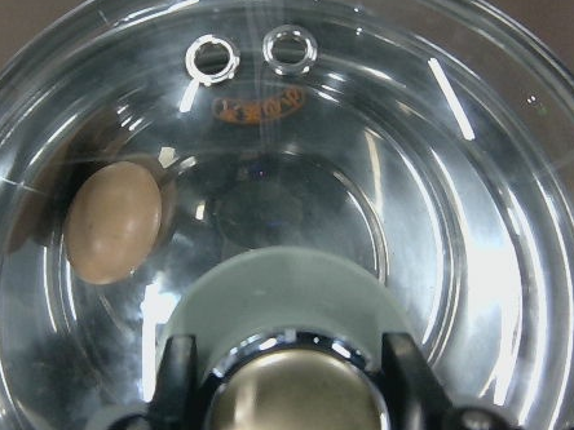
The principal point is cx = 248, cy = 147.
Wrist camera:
### Report the vector from the camera to the tan egg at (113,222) as three numbers in centimetres, with axes x forward, y right, z up.
27.4, -6.2, -3.5

### Suppose the camera sits at the origin with axes x forward, y right, z up. Where, in centimetres, is the lid?
28.4, 3.8, 0.8

